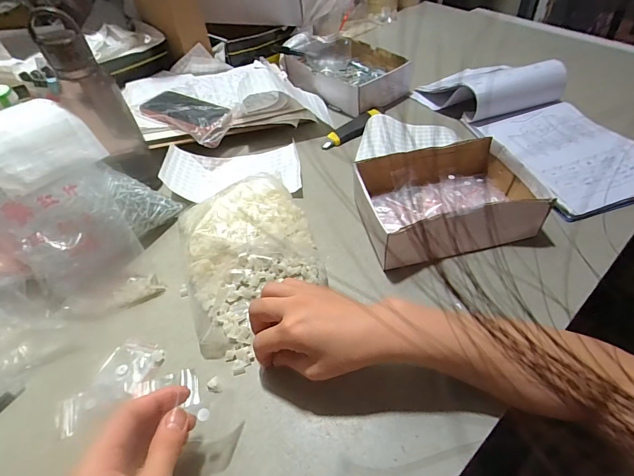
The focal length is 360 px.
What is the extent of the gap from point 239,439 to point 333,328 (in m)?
0.137

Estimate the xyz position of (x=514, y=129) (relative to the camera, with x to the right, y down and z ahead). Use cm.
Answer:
(36.1, -19.8, 62.6)

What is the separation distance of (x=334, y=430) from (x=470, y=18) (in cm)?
114.4

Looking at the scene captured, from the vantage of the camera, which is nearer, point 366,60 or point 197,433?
point 197,433

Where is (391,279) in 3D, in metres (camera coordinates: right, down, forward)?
(0.095, 0.053, 0.448)

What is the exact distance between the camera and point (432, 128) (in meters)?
0.624

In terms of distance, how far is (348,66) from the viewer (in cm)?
80.3

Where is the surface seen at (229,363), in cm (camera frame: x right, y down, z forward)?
(-9.2, 13.3, 39.3)

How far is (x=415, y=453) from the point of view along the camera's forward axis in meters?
0.318

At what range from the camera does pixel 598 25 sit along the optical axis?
2.053 metres

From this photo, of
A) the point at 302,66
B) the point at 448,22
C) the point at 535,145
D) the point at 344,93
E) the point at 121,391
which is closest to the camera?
the point at 121,391

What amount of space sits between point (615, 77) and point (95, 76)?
3.655 ft

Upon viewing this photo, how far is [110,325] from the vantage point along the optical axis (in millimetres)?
445

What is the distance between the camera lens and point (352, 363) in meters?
0.317

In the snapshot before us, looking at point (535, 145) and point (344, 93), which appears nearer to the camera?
point (535, 145)

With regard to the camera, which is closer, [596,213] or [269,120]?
[596,213]

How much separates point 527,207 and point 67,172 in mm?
573

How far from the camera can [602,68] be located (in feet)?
2.831

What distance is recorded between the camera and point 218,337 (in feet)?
1.358

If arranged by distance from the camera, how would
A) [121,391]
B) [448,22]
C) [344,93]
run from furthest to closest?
[448,22] → [344,93] → [121,391]

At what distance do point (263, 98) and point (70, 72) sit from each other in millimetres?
319

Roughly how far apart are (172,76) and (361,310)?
0.693 metres

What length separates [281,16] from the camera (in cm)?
88.2
